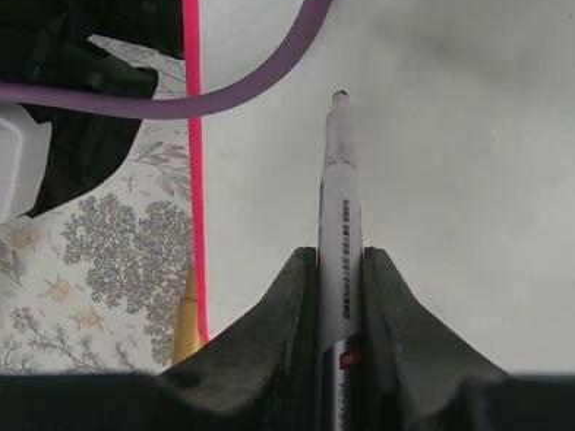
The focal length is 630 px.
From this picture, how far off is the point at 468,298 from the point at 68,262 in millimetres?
292

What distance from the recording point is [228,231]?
0.964 ft

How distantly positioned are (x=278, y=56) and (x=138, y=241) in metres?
0.285

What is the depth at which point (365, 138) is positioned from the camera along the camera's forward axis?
22.9 centimetres

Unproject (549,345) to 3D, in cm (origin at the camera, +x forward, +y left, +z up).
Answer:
(27.5, -11.7, -5.8)

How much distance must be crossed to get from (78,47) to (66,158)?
0.164 ft

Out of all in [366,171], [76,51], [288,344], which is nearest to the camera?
[288,344]

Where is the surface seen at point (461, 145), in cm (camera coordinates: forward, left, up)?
(21.6, -6.1, 2.5)

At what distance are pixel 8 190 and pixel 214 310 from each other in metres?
0.123

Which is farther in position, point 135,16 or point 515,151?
point 135,16

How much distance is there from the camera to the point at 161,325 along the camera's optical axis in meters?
0.437

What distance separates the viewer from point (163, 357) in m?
0.436

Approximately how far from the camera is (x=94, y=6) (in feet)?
0.833

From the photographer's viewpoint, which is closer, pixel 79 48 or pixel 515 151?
pixel 515 151

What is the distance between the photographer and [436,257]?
0.261m

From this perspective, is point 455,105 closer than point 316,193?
Yes

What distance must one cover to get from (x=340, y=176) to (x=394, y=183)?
3.72 inches

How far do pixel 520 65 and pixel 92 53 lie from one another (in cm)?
17.9

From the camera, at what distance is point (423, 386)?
0.234ft

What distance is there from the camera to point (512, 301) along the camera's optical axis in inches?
10.41

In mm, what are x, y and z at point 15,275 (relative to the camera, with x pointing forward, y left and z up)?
(461, 189, -41)

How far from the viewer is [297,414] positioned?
0.267ft

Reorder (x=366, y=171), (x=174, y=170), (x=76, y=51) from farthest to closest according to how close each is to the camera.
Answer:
(x=174, y=170), (x=76, y=51), (x=366, y=171)
